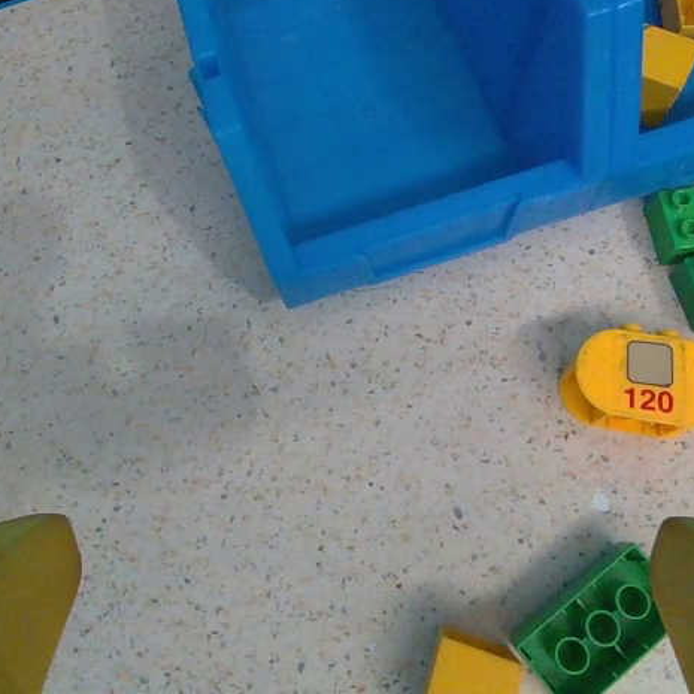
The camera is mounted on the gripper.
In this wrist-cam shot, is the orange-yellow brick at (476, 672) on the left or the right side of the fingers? Confirmed: right.
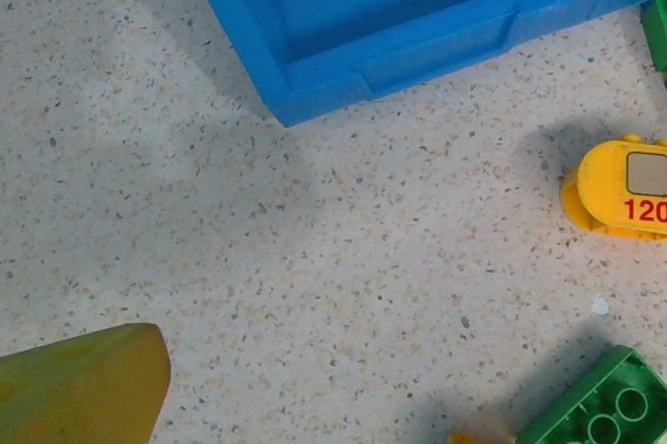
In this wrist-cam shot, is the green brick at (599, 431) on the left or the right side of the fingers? Confirmed: right.
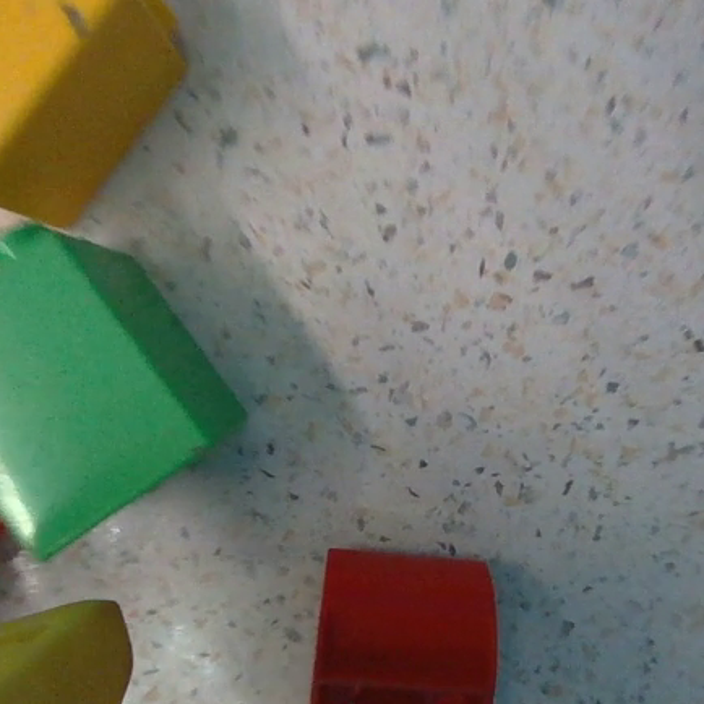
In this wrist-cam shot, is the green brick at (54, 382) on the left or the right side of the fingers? Confirmed: left.
